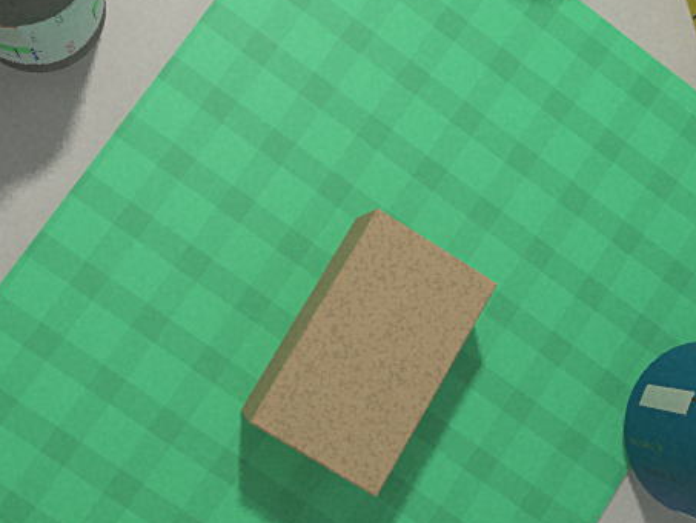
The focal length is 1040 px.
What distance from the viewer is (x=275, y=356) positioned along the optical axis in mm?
432

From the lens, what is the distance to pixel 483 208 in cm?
45.9

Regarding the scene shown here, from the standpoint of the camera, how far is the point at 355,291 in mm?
398

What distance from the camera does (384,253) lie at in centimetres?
40.1

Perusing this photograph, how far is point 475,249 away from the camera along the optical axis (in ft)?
1.503

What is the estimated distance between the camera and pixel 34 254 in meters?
0.426

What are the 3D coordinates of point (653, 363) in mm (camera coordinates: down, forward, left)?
(45, 460, -136)

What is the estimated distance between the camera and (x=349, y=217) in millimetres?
449

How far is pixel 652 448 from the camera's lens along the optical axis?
0.434m
